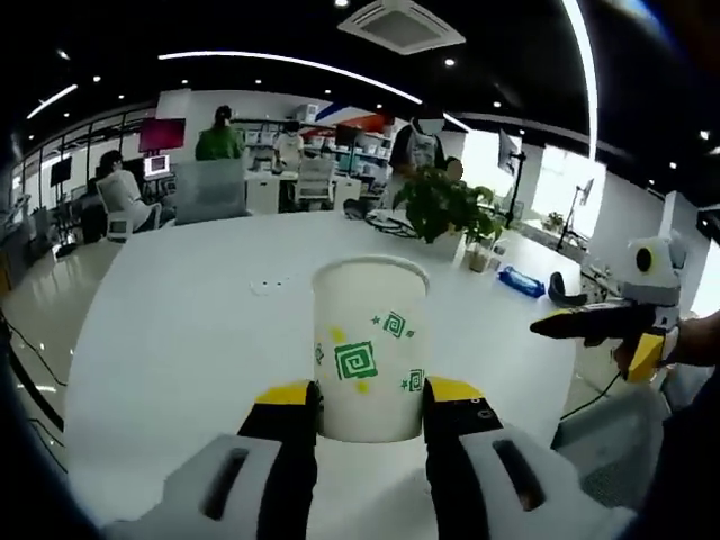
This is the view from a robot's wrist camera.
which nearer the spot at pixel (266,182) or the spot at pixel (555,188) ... The spot at pixel (266,182)
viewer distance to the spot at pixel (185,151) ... 3.00 meters
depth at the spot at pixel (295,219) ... 0.99 meters
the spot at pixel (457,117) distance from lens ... 4.68 meters
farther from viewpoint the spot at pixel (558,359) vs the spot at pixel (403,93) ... The spot at pixel (403,93)
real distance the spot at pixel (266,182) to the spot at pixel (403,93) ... 3.31 meters
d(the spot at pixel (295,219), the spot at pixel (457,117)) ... 5.70 meters
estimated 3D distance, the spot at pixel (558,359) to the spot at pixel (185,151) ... 5.12 meters
